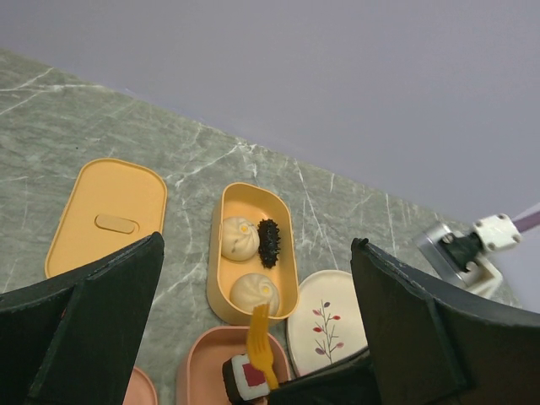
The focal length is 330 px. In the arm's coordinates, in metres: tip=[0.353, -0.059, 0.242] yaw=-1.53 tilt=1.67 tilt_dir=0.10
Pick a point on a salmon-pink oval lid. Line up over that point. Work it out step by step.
Salmon-pink oval lid: at (141, 391)
Going straight down, the gripper lands at: (141, 383)
Gap right in the image: about 0.002 m
Gap up in the image: about -0.006 m
Image right, in the arm's axes = (cos(yaw), sin(yaw)) = (cos(-1.53), sin(-1.53)) = (0.041, -0.999)
Image up, in the arm's axes = (-sin(yaw), cos(yaw)) = (0.999, 0.041)
Move = gap right * image right + gap up * image up = 0.002 * (0.041, -0.999) + (-0.006) * (0.999, 0.041) = (-0.006, -0.002) m
Target = tip + move = (0.353, -0.059) + (-0.006, -0.002) = (0.347, -0.061) m
Length of the move = sqrt((-0.006)^2 + (-0.002)^2) = 0.006 m
Lined up before the move (within 0.02 m)? 0.006 < 0.02, so yes
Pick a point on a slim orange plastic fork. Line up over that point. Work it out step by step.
Slim orange plastic fork: at (259, 352)
Going straight down, the gripper lands at: (141, 383)
Gap right in the image: about 0.062 m
Gap up in the image: about 0.005 m
Image right, in the arm's axes = (cos(yaw), sin(yaw)) = (cos(-1.53), sin(-1.53)) = (0.041, -0.999)
Image up, in the arm's axes = (-sin(yaw), cos(yaw)) = (0.999, 0.041)
Move = gap right * image right + gap up * image up = 0.062 * (0.041, -0.999) + 0.005 * (0.999, 0.041) = (0.008, -0.062) m
Target = tip + move = (0.353, -0.059) + (0.008, -0.062) = (0.361, -0.121) m
Length of the move = sqrt(0.008^2 + (-0.062)^2) = 0.063 m
Lined up before the move (within 0.02 m)? 0.063 >= 0.02, so no
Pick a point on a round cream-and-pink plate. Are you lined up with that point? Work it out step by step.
Round cream-and-pink plate: at (325, 326)
Going straight down, the gripper lands at: (141, 383)
Gap right in the image: about 0.204 m
Gap up in the image: about 0.101 m
Image right, in the arm's axes = (cos(yaw), sin(yaw)) = (cos(-1.53), sin(-1.53)) = (0.041, -0.999)
Image up, in the arm's axes = (-sin(yaw), cos(yaw)) = (0.999, 0.041)
Move = gap right * image right + gap up * image up = 0.204 * (0.041, -0.999) + 0.101 * (0.999, 0.041) = (0.109, -0.200) m
Target = tip + move = (0.353, -0.059) + (0.109, -0.200) = (0.462, -0.259) m
Length of the move = sqrt(0.109^2 + (-0.200)^2) = 0.228 m
Lined up (within 0.02 m)? 0.228 >= 0.02, so no
